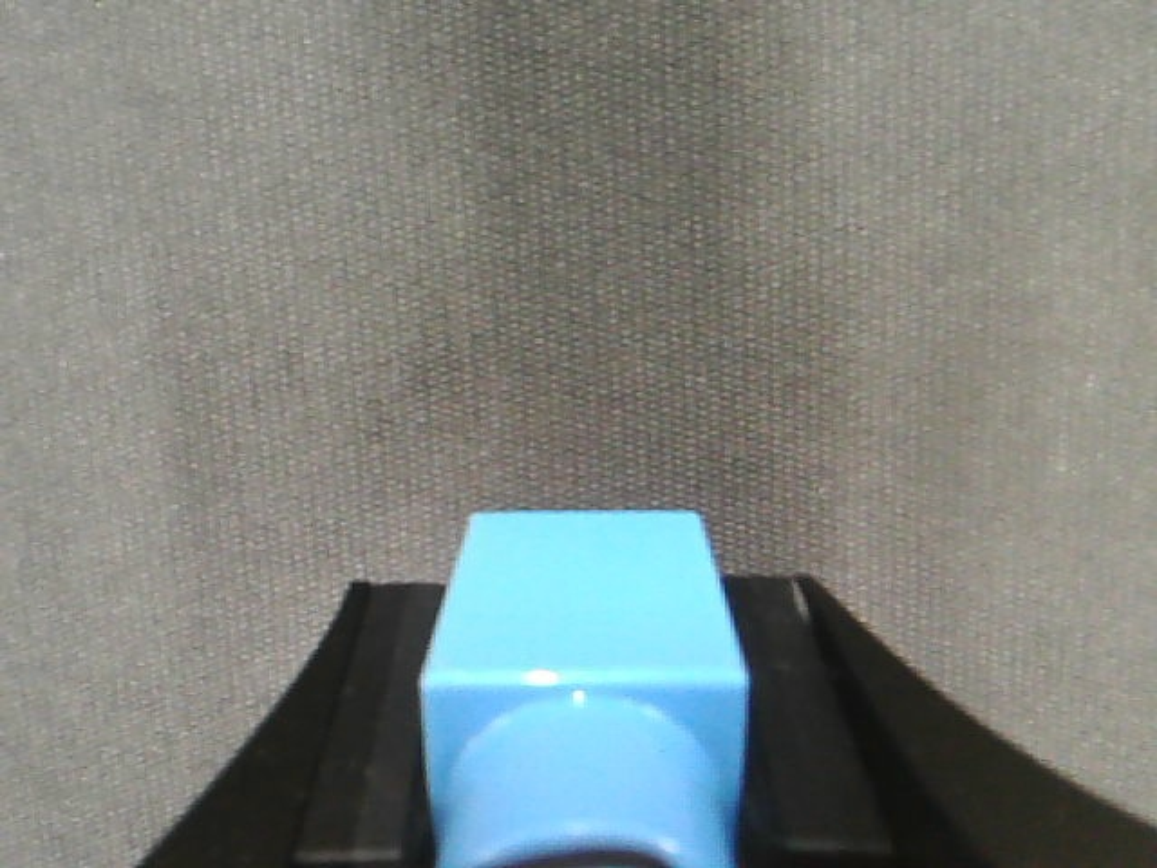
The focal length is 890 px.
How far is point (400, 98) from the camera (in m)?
0.166
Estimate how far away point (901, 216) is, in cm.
16.7
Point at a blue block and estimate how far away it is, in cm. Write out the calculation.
Pixel: (584, 677)
Edges: (422, 689), (747, 689)
Size in pixels = 747 - 422 = 325 px
Actual size ~ 2.8 cm
Distance = focal length * actual size / size in pixels = 890 * 2.8 / 325 = 7.7 cm
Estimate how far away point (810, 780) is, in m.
0.078
